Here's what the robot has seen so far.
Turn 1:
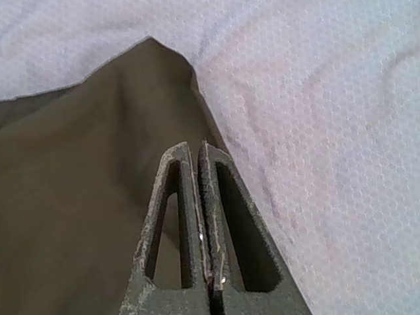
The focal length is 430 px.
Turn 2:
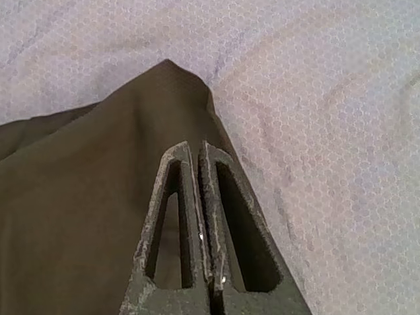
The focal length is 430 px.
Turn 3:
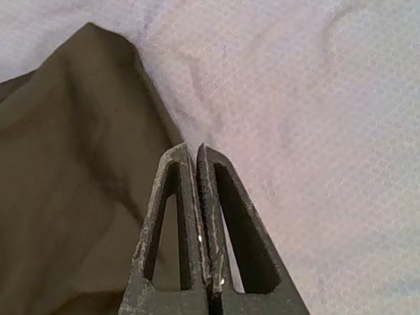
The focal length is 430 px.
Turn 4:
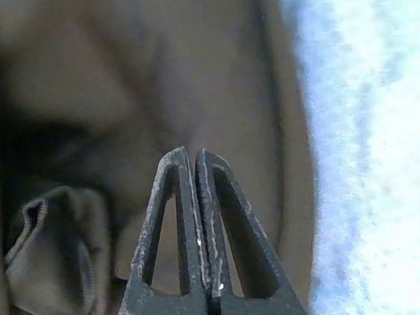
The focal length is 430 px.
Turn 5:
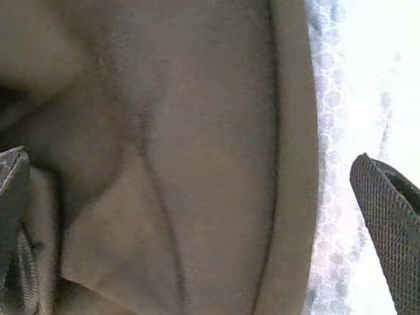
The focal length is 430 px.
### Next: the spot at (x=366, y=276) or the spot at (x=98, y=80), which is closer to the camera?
spot at (x=98, y=80)

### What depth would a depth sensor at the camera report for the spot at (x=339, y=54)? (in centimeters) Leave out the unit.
17.1

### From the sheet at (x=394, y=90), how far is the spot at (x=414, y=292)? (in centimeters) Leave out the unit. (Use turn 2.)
17.0

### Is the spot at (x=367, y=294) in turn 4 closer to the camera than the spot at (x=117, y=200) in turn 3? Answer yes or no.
Yes

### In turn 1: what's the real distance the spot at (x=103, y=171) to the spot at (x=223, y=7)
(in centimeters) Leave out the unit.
19.3

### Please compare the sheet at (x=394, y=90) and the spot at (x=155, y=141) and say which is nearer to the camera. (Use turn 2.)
spot at (x=155, y=141)

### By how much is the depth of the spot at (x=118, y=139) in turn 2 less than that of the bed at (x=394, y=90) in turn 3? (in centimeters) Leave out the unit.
6.2

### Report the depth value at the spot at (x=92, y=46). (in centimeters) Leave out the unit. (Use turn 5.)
15.7

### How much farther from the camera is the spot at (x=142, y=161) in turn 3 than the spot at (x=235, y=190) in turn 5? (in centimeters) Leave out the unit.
18.9

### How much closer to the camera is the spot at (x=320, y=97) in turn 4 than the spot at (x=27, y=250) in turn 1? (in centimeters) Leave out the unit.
8.9

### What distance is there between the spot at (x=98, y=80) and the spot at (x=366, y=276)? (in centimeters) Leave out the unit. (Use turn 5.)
14.2

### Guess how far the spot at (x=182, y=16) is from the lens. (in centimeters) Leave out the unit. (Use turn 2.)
40.6

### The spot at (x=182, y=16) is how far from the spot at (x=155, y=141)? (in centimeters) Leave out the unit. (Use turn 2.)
15.0

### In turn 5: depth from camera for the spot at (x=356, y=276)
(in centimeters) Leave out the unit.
19.5

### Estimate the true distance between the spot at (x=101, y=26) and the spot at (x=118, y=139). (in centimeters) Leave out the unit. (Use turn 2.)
14.2

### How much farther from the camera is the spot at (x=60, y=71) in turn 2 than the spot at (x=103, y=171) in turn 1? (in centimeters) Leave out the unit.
6.2

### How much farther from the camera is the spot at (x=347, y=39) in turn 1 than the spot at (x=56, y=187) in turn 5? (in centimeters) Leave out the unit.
21.9

